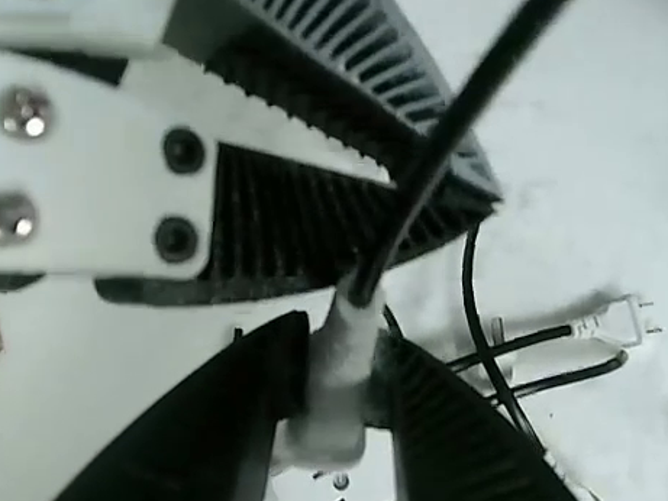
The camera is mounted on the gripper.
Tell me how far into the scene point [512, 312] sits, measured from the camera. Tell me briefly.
29 centimeters from the camera.
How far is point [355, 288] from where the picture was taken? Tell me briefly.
10 centimeters or so.
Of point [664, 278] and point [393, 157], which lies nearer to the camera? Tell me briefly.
Point [393, 157], I think.
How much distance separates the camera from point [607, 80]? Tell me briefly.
Roughly 35 centimeters from the viewpoint.
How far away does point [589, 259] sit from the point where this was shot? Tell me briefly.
It's 31 centimeters away.
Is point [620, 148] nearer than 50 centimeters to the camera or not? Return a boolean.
true
